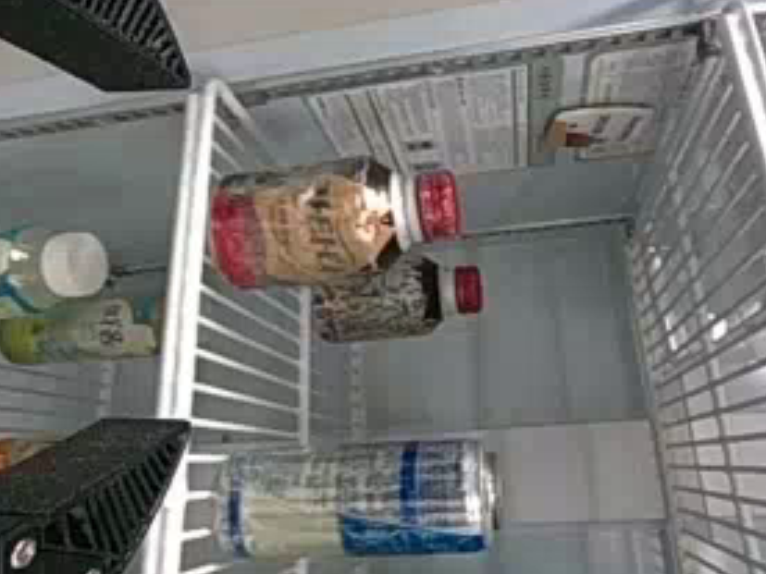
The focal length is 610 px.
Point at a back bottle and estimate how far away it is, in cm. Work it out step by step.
Pixel: (376, 303)
Opposite edges: (315, 305), (481, 289)
Size in the image = sqrt((481 - 315)^2 + (305 - 289)^2) = 167 px
True size: about 12.7 cm
Distance from the camera = focal length * true size / size in the image = 610 * 12.7 / 167 = 46.4 cm
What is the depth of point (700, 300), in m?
0.39
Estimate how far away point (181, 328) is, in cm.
28.9
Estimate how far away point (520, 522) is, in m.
0.54
